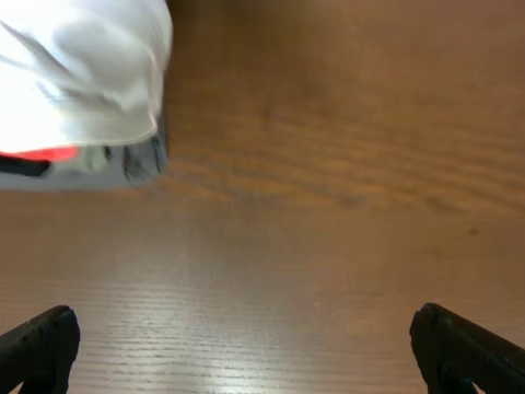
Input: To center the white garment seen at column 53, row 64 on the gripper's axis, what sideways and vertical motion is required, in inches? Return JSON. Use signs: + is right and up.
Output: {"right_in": -3.4, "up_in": 2.2}
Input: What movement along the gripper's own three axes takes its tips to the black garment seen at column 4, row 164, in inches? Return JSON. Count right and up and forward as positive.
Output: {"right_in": -5.4, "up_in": 0.0, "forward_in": 4.6}
